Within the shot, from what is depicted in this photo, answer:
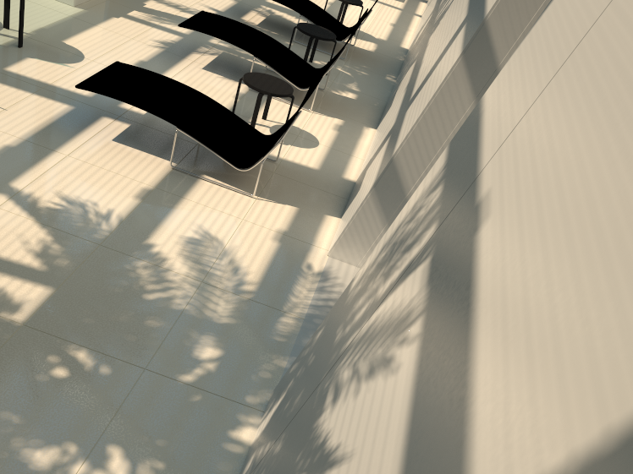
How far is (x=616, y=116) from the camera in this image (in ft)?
5.93

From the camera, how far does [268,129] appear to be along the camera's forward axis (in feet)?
27.9

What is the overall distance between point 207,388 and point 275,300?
1.22m

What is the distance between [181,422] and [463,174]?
230 centimetres

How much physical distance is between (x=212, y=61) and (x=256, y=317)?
534 cm

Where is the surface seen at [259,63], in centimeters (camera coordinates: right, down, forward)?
(-77, -229, 1032)

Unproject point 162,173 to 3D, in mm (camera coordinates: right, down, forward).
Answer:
(-1408, -566, 6882)

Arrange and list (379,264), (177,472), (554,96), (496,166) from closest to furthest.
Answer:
(554,96), (496,166), (379,264), (177,472)

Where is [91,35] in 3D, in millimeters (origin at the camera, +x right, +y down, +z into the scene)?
(-2719, -2411, 9375)

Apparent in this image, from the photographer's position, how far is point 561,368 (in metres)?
1.30

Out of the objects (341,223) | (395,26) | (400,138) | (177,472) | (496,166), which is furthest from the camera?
(395,26)

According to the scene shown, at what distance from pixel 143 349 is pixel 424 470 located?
11.3 feet

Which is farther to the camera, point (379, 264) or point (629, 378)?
point (379, 264)

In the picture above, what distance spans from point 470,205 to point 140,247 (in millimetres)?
3653

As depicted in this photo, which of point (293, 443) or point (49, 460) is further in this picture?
point (49, 460)

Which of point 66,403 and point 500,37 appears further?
point 500,37

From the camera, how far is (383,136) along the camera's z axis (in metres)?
7.87

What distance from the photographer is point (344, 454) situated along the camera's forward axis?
2.28 metres

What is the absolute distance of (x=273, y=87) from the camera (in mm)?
8136

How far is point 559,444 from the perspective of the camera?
1.15 m

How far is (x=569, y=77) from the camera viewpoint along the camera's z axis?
2.41 metres

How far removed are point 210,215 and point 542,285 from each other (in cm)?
509

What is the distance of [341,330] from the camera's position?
3.62 m
